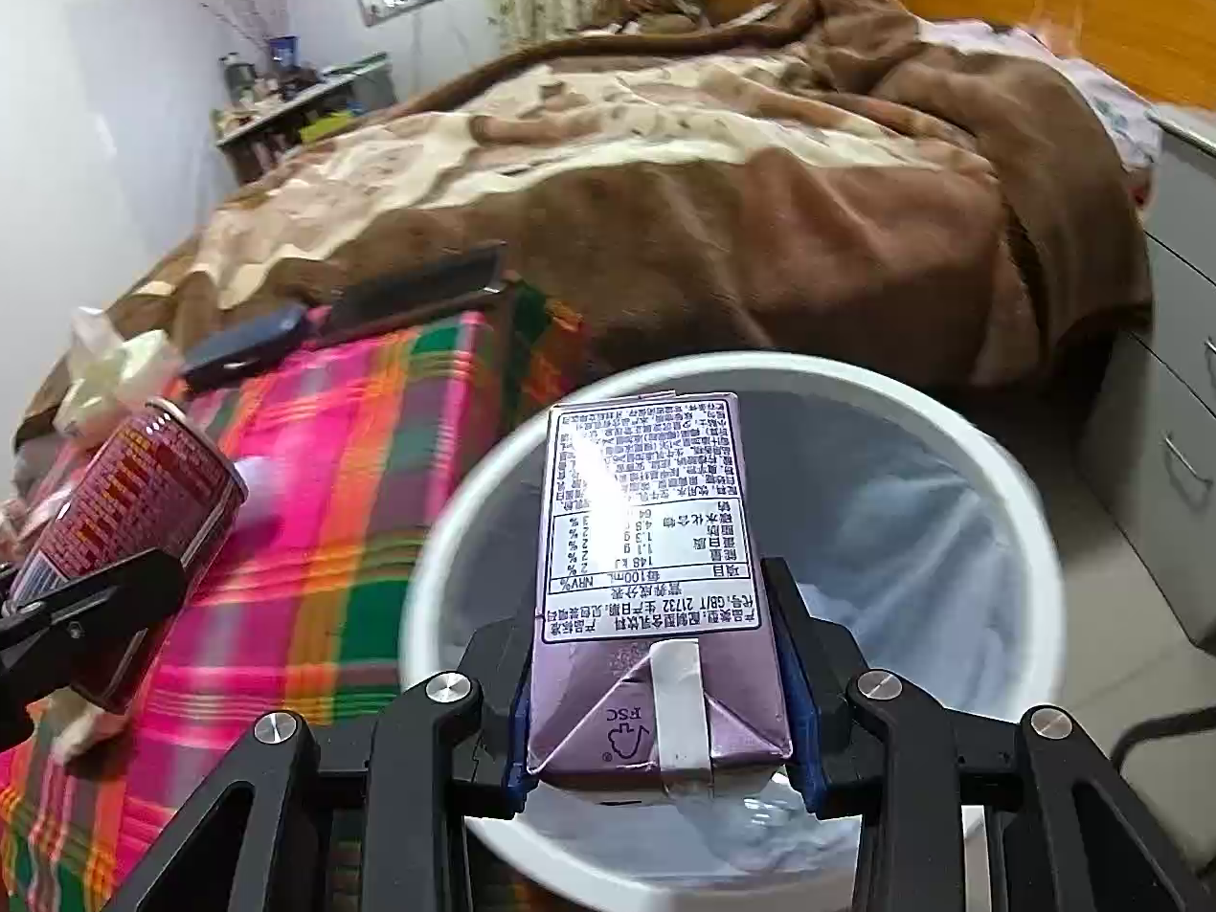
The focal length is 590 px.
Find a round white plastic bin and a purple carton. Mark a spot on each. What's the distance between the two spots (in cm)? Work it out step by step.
Round white plastic bin: at (936, 562), depth ~ 23.2 cm
Purple carton: at (655, 670), depth ~ 7.6 cm
Gap in the image plane ~ 12.6 cm
Depth gap = 23.2 - 7.6 = 15.6 cm
Straight-line distance = sqrt(gap in the image plane**2 + depth gap**2) = sqrt(12.6**2 + 15.6**2) = 20.1 cm
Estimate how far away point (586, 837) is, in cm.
16.6
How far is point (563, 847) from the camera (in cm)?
13.7
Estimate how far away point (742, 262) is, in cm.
56.7
